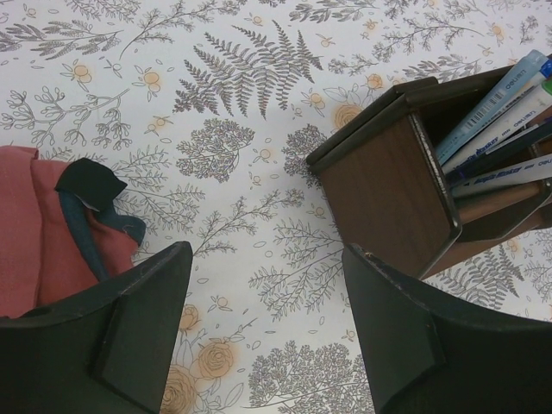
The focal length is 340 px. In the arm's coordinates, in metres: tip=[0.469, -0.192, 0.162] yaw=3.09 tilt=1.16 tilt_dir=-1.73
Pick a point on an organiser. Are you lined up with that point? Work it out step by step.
Organiser: pixel (393, 207)
Where the gripper would land if lowered straight down: (226, 275)
Error right in the picture ≈ 0.096 m
Error up in the picture ≈ 0.039 m
Picture right, in the arm's axes = (cos(yaw), sin(yaw)) = (cos(3.09), sin(3.09)) = (-0.999, 0.052)
Picture up, in the arm's axes = (-sin(yaw), cos(yaw)) = (-0.052, -0.999)
Move = error right × picture right + error up × picture up = 0.096 × (-0.999, 0.052) + 0.039 × (-0.052, -0.999) = (-0.098, -0.034) m
New position = tip + move = (0.469, -0.192) + (-0.098, -0.034) = (0.371, -0.226) m
Distance to move = √((-0.098)² + (-0.034)²) = 0.104 m
Lined up (within 0.02 m)? 0.104 ≥ 0.02, so no
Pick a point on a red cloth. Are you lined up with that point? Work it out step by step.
Red cloth: pixel (45, 269)
Where the gripper would land if lowered straight down: (226, 275)
Error right in the picture ≈ -0.127 m
Error up in the picture ≈ -0.002 m
Picture right, in the arm's axes = (cos(yaw), sin(yaw)) = (cos(3.09), sin(3.09)) = (-0.999, 0.052)
Picture up, in the arm's axes = (-sin(yaw), cos(yaw)) = (-0.052, -0.999)
Move = error right × picture right + error up × picture up = -0.127 × (-0.999, 0.052) + (-0.002) × (-0.052, -0.999) = (0.127, -0.005) m
New position = tip + move = (0.469, -0.192) + (0.127, -0.005) = (0.596, -0.197) m
Distance to move = √(0.127² + (-0.005)²) = 0.127 m
Lined up (within 0.02 m)? 0.127 ≥ 0.02, so no
